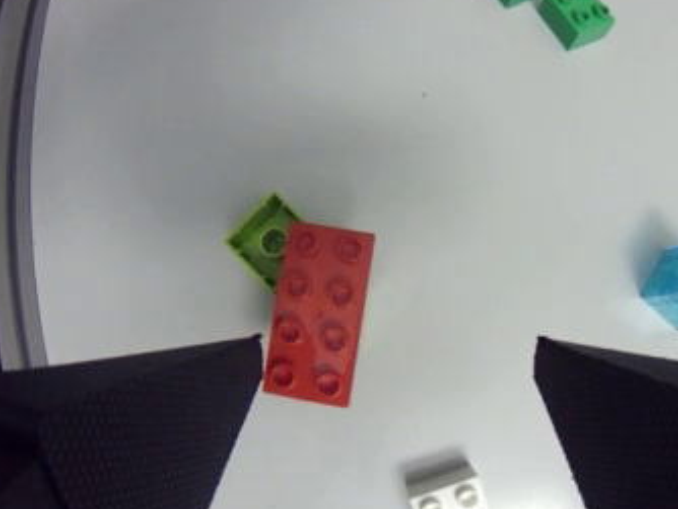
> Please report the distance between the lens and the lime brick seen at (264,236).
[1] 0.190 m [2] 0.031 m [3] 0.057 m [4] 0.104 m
[1] 0.190 m
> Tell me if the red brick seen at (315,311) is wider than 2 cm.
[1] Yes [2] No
[1] Yes
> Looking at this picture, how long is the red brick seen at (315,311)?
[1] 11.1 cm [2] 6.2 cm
[2] 6.2 cm
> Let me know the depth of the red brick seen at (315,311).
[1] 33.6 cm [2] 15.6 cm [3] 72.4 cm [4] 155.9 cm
[2] 15.6 cm
